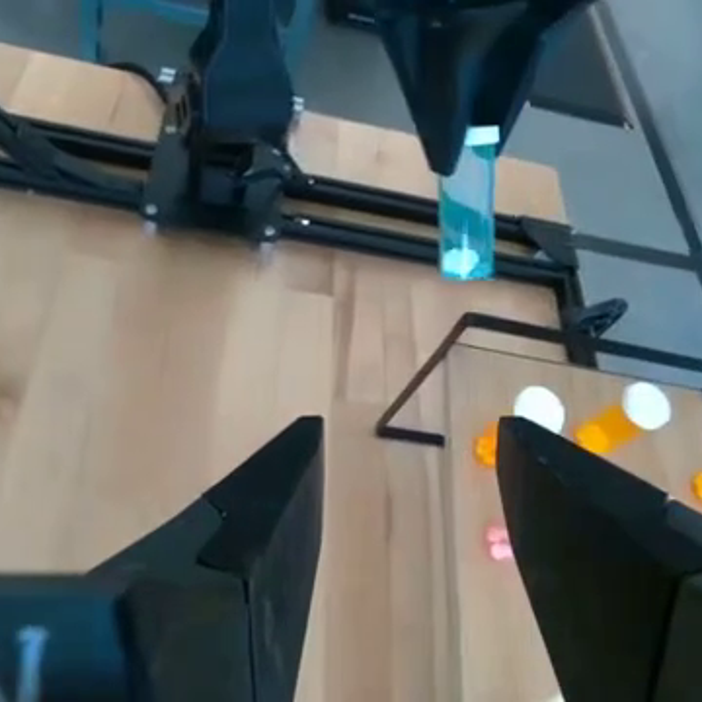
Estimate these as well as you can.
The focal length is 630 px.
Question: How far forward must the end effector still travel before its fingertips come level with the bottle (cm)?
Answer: The approach-axis offset between the TCP and the bottle is 17.0 cm.

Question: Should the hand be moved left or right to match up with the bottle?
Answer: Relative to the gripper, the bottle is on the right.

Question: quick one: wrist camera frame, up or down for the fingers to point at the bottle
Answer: In the camera picture, the jaws need to travel toward the bottle by going up.

